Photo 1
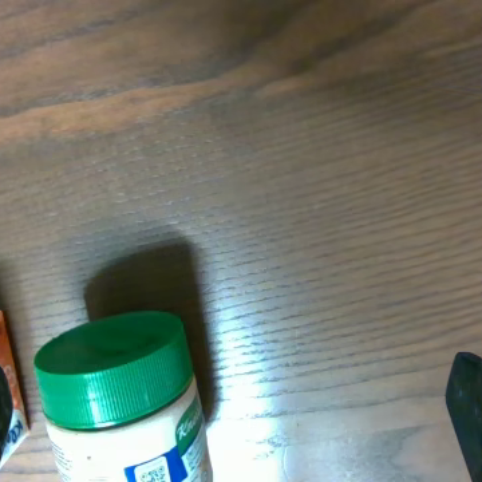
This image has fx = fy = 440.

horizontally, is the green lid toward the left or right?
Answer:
left
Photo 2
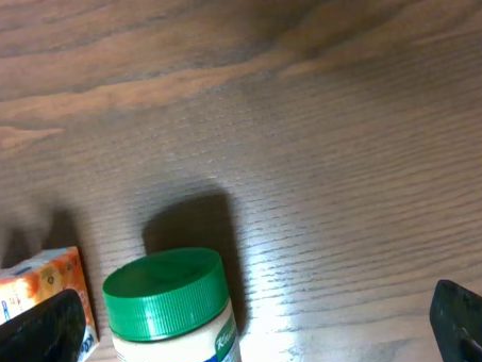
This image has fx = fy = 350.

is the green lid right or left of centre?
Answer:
left
